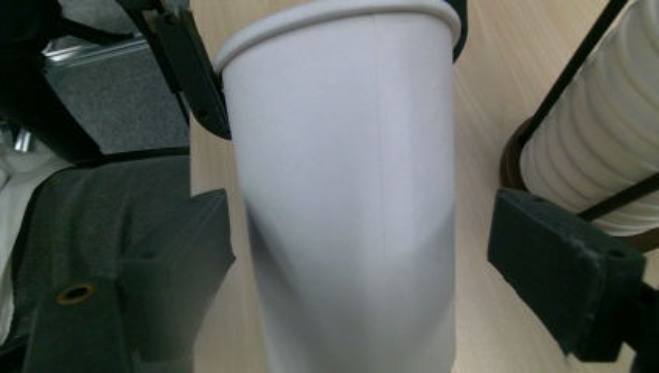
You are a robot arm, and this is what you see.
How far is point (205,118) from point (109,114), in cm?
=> Around 124.8 centimetres, point to point.
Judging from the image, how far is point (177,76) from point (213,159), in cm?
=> Best guess: 17.0 centimetres.
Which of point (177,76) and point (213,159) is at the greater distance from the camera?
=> It's point (213,159).
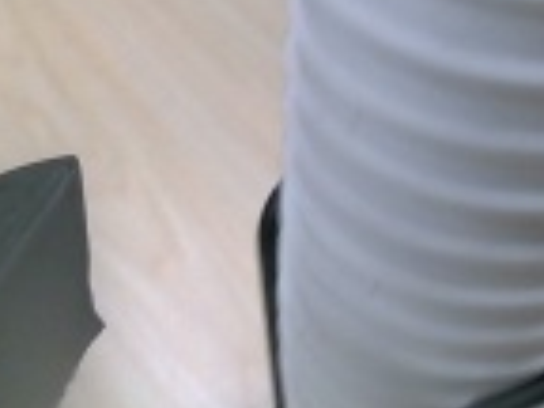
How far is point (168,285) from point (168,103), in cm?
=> Around 12.2 centimetres, point to point.
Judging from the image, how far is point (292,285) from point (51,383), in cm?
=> Best guess: 12.1 centimetres.
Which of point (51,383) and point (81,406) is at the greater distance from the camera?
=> It's point (81,406).
